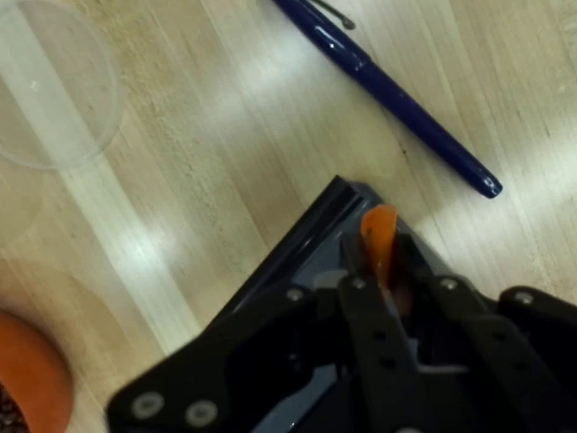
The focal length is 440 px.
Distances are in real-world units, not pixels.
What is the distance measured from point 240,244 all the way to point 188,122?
0.211 ft

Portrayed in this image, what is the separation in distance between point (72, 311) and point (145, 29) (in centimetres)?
15.4

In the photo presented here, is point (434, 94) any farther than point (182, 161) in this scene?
No

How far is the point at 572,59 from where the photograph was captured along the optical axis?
0.605 ft

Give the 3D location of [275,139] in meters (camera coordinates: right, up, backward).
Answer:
(-0.006, 0.037, -0.208)

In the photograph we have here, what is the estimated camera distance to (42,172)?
0.751 feet

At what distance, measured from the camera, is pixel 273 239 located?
22.1 centimetres

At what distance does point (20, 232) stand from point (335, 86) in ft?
0.596

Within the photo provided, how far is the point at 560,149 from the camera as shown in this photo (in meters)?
0.193

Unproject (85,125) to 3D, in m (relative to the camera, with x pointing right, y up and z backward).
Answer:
(-0.100, 0.044, -0.219)

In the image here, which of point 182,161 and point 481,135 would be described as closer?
point 481,135

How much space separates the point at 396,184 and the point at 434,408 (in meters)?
0.142

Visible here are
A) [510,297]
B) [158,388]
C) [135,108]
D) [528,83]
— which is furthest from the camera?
[135,108]

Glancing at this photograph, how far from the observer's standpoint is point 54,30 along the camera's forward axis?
0.210 m

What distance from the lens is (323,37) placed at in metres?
0.185

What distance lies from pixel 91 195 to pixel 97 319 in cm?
7.0

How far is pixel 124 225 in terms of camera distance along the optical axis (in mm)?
230

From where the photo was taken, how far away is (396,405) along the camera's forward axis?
0.239 ft

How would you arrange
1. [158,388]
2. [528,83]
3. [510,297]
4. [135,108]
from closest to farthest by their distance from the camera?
1. [158,388]
2. [510,297]
3. [528,83]
4. [135,108]

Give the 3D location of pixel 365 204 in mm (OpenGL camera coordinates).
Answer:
(35, 5, -203)

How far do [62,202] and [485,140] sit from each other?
0.210 metres

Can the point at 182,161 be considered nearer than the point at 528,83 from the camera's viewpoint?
No

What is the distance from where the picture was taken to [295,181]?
21.2 centimetres
